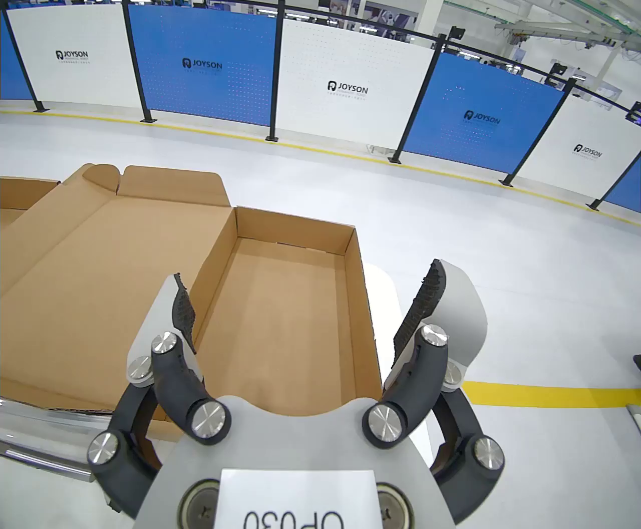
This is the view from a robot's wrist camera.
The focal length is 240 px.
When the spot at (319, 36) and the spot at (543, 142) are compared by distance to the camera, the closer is the spot at (319, 36).
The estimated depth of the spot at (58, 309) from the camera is twenty-four centimetres.
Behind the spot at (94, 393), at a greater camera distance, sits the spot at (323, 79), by one hundred eighty-seven centimetres.
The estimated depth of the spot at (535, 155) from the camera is two hundred thirty-six centimetres.
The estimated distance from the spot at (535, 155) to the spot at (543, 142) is fifteen centimetres.
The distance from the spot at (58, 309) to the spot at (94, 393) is eleven centimetres.
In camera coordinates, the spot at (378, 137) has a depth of two hundred thirty-nine centimetres.
